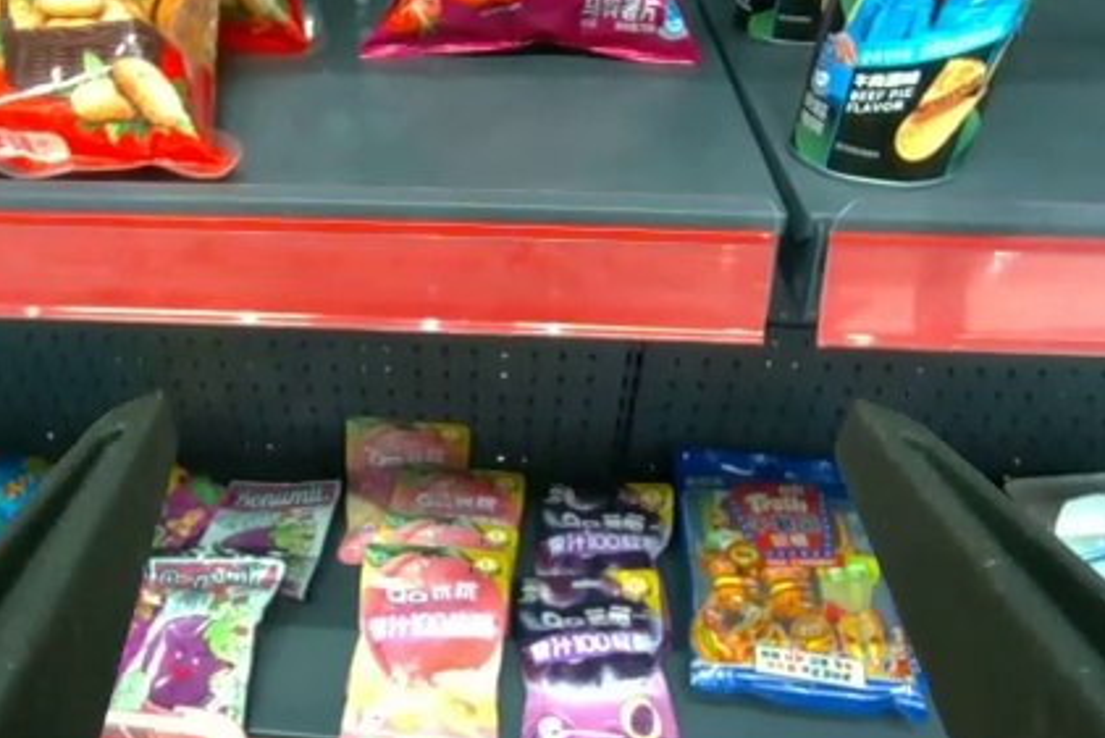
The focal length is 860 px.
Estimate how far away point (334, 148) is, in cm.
35.2
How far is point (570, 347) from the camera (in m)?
0.699
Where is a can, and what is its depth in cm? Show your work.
Location: (917, 32)
Endpoints: (818, 45), (988, 90)
Apparent size = √((988 − 818)² + (90 − 45)²) = 176 px
Real size ≈ 6.0 cm
Depth = focal length × real size / apparent size = 860 × 6.0 / 176 = 29.3 cm
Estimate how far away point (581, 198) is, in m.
0.313
